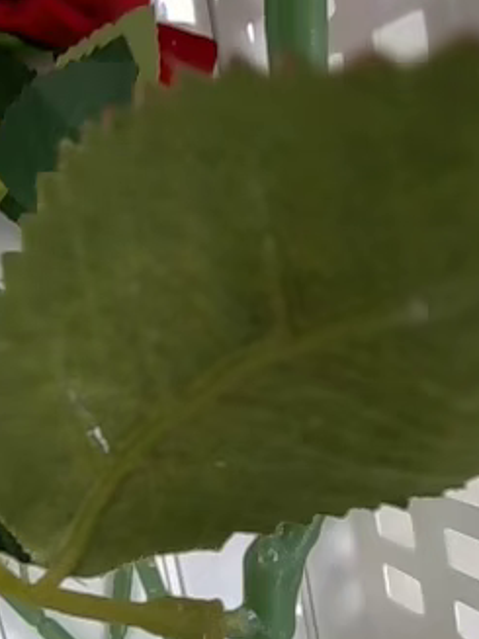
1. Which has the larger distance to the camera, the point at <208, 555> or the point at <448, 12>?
The point at <208, 555>, by depth.
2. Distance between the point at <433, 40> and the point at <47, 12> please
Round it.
Around 4 inches, point to point.
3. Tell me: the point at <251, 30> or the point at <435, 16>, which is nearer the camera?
Pretty sure it's the point at <435, 16>.
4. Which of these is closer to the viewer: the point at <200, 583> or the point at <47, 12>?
the point at <47, 12>
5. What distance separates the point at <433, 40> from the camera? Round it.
Looks like 8 inches.
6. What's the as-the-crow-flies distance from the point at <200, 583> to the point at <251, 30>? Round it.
Looks like 7 inches.
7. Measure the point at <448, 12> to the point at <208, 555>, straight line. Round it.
Around 7 inches.
